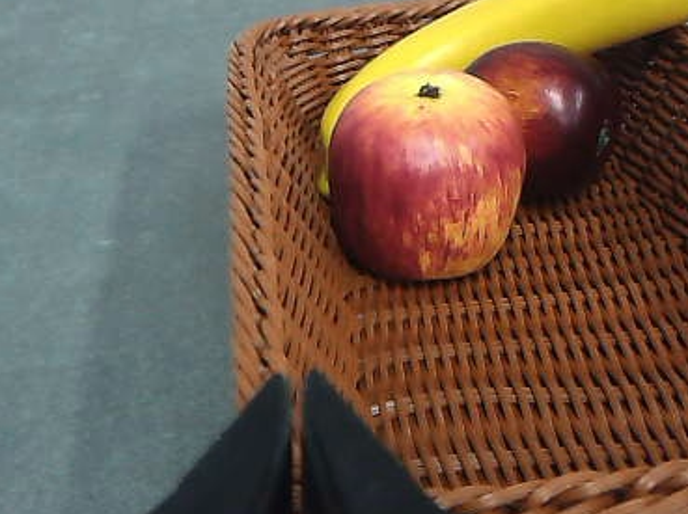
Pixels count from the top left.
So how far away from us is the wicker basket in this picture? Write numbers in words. Twenty-six centimetres.
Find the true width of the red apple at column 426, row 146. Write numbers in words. Seven centimetres.
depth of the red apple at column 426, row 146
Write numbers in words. Twenty-seven centimetres.
